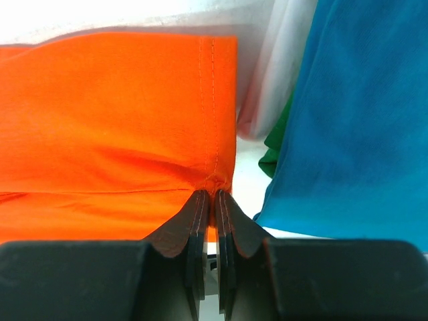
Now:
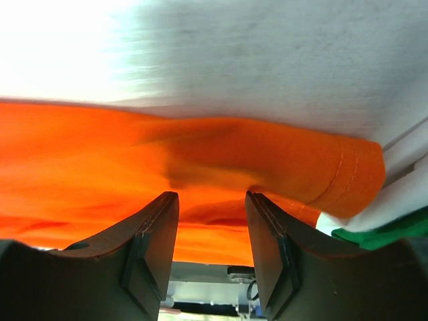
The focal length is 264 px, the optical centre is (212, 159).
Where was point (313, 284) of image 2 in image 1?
on the gripper
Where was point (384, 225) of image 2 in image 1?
[276, 122]
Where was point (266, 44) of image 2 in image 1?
out of view
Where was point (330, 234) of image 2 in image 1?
[259, 167]
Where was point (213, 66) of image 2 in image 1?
out of view
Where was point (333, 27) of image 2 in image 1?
out of view
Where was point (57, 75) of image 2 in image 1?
out of view
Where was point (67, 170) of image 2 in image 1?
[13, 119]
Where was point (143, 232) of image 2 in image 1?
on the gripper
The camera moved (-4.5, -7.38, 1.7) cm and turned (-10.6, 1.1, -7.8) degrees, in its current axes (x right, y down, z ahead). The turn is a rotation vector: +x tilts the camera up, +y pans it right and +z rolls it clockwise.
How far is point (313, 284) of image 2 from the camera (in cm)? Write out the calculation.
In image 1: it moves with the camera, so can't triangulate
Depth by eye ≈ 5.3 cm
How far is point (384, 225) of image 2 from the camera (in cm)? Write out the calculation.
In image 1: (276, 122)
Lens distortion: small
Corrected for the turn = (276, 122) rotated by (10.6, -1.1, 7.8) degrees = (281, 80)
Parallax in y = 80 - 225 = -145 px
Pixels from centre = 80 - 159 = -79 px
Depth = (focal length · move down - pixels from centre · move ahead) / parallax = (264 · (-7.38) - (-79) · 1.7) / (-145) = (-1948.32 - (-134.3)) / (-145) = -1814.02 / (-145) = 12.5 cm
